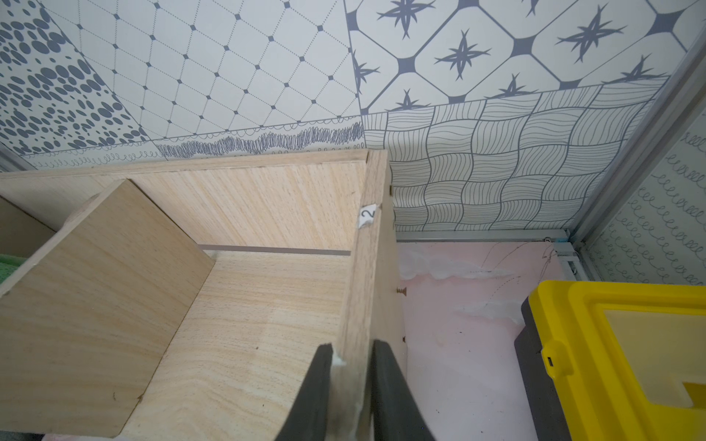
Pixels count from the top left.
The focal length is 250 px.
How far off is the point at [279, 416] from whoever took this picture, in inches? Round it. approx. 7 inches
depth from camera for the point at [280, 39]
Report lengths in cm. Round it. approx. 32 centimetres
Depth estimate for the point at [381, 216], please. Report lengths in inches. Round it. approx. 5 inches
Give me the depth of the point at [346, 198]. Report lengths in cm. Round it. approx. 18 centimetres
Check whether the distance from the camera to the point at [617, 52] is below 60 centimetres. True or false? true
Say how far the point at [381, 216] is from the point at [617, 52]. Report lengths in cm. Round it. approx. 38 centimetres
